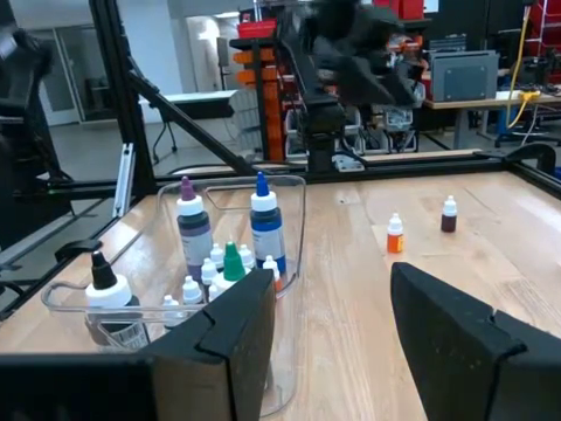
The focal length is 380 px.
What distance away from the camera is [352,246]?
1.586 feet

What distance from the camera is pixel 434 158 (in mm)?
776

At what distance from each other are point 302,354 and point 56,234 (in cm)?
304.3

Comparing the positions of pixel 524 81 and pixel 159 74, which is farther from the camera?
pixel 159 74

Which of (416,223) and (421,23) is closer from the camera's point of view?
(416,223)

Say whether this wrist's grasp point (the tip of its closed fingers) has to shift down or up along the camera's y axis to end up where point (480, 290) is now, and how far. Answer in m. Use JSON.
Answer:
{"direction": "down", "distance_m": 0.062}

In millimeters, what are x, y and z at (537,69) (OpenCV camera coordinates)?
(1531, -841, 2170)

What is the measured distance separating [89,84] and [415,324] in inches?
170.89

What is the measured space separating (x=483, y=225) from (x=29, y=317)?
56.9 centimetres

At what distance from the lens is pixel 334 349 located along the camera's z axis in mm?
308

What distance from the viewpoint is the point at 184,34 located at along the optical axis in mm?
3793

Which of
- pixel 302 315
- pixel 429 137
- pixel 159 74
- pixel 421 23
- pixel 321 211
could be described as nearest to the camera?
pixel 302 315

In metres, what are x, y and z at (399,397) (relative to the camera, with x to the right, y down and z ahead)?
(0.083, 0.130, 0.258)

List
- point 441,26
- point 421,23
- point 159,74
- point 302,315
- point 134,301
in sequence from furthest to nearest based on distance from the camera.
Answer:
point 159,74, point 441,26, point 421,23, point 302,315, point 134,301

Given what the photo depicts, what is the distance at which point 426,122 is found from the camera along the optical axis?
2.355m

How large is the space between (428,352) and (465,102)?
2.122 m

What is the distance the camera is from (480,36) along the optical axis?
125.81 inches

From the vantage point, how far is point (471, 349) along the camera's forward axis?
65 millimetres

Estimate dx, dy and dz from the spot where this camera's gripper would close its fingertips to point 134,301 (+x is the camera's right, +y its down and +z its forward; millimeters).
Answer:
(-119, 46, 165)

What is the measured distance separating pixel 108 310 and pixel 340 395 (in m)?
0.167

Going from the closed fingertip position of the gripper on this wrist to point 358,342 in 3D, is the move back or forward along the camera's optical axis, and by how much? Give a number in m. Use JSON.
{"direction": "forward", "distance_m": 0.205}

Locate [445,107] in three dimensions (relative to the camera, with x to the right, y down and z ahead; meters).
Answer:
(0.846, -0.528, 1.888)

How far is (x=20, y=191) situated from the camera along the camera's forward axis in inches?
31.09

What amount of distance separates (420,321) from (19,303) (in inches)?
19.48

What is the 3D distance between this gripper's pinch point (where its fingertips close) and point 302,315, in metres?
0.257

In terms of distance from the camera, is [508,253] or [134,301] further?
[508,253]

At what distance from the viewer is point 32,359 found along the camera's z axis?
36 mm
